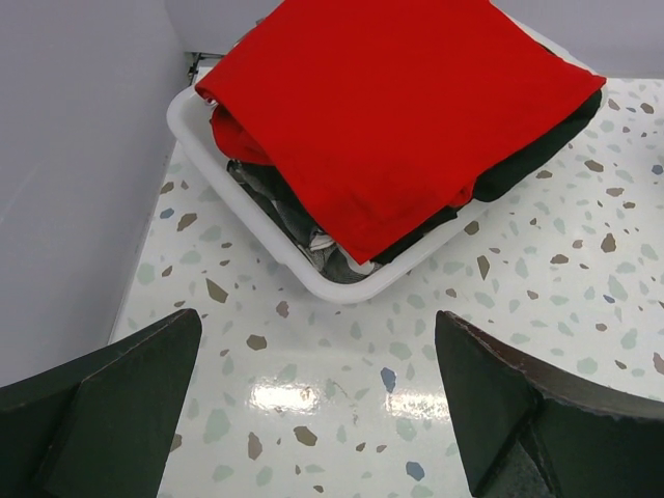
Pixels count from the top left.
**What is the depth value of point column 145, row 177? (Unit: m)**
0.476 metres from the camera.

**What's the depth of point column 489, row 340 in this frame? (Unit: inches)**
Approximately 4.4 inches.

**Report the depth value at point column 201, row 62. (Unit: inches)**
I'd say 22.7 inches.

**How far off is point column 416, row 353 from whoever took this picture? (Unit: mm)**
364 millimetres.

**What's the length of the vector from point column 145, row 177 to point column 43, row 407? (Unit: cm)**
My estimate is 45.9 centimetres.

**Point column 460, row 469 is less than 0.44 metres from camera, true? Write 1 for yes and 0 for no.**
1

